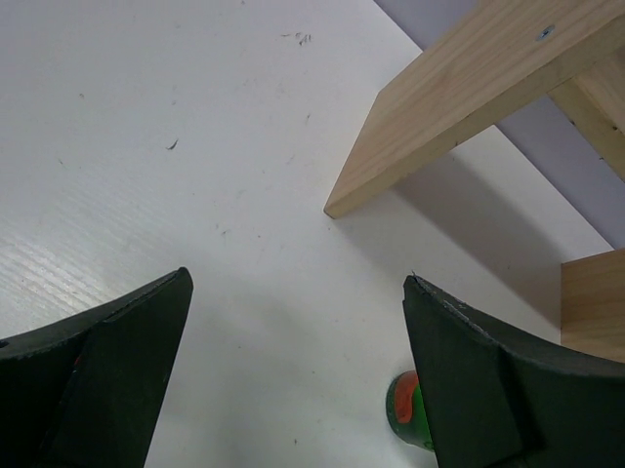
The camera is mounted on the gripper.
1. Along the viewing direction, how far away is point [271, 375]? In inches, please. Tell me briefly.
The camera is separated from point [271, 375] by 11.0in.
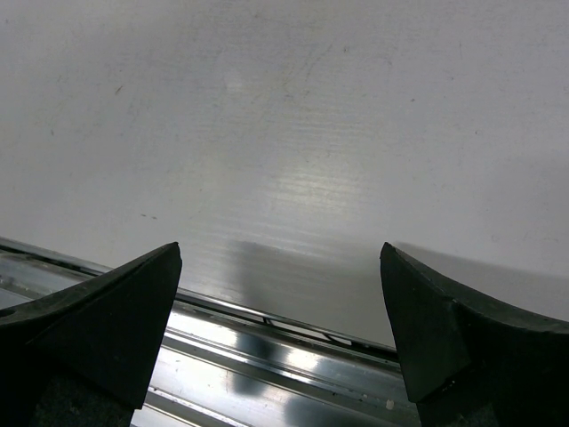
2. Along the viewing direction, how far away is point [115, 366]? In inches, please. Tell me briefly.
The camera is separated from point [115, 366] by 3.8in.
